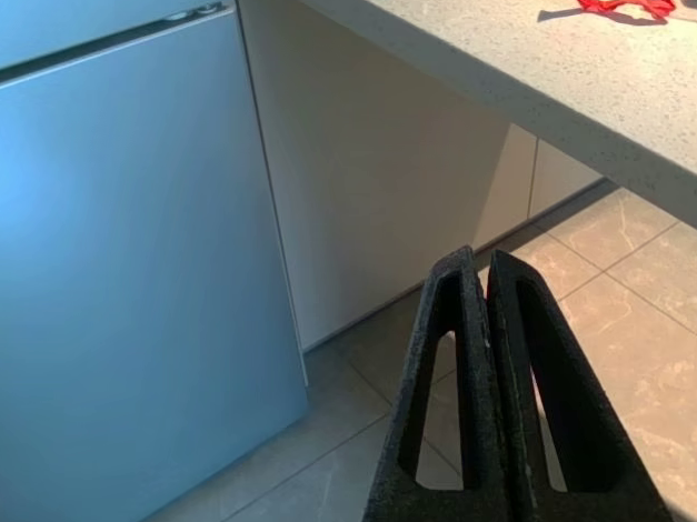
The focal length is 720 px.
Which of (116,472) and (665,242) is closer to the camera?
(116,472)

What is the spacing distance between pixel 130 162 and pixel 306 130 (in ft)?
1.011

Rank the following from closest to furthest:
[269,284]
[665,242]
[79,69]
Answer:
[79,69], [269,284], [665,242]

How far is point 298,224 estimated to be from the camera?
1.215 metres

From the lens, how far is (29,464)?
3.410 feet

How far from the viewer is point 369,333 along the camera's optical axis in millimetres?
1560

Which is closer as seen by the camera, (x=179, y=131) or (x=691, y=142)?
(x=691, y=142)

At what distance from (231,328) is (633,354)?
0.856 m

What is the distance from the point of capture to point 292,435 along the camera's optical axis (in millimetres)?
1385

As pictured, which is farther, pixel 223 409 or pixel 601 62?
pixel 223 409

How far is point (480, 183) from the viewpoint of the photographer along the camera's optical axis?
1472 mm

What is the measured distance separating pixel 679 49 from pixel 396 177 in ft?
2.352

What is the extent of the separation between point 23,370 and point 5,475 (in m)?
0.181

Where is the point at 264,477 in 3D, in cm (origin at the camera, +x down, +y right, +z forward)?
(39.5, -15.2, 132.5)

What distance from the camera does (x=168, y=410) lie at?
1.150 meters

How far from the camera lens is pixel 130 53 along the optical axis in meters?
0.822

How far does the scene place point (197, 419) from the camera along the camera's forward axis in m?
1.200

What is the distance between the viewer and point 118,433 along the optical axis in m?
1.113

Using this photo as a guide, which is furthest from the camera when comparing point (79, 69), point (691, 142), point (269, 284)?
point (269, 284)

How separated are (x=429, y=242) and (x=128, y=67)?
77.5cm

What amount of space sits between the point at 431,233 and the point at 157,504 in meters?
0.715

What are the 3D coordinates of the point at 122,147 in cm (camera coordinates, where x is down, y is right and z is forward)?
(-13.1, -25.9, 87.4)

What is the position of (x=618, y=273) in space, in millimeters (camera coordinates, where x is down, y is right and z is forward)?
(29, 642, 1661)
